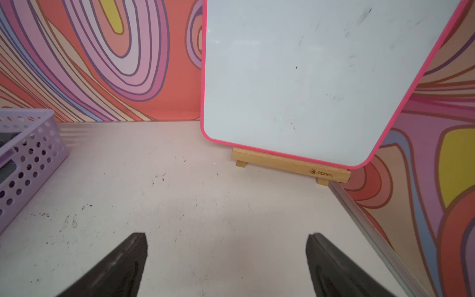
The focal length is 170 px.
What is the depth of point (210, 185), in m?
0.290
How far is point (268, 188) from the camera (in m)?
0.302
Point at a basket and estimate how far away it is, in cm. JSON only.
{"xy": [35, 152], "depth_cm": 24.4}
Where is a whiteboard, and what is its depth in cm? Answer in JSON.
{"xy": [314, 69], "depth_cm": 22.4}
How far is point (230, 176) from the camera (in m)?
0.313
